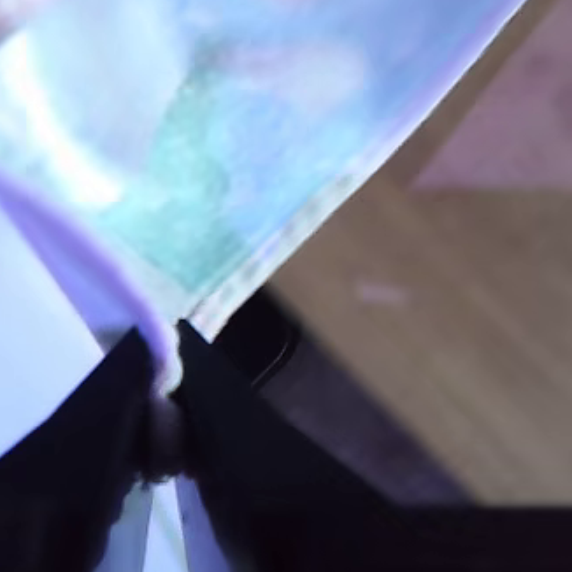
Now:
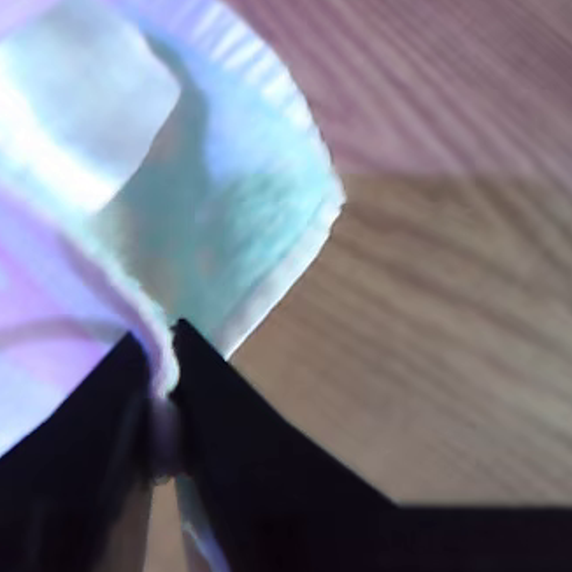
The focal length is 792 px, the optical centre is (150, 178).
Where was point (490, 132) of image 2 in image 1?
out of view
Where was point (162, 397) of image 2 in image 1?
moved
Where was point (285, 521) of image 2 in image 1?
on the gripper
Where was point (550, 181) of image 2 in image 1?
out of view
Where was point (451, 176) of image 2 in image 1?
out of view
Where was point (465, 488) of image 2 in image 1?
out of view
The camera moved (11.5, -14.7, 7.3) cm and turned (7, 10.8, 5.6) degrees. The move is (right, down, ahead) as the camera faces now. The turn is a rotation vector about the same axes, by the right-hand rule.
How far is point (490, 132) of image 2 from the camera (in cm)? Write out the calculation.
In image 1: out of view, so can't triangulate
Depth: about 20.4 cm
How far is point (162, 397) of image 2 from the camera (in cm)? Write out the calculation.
In image 1: it moved, so can't triangulate
Depth: about 11.8 cm
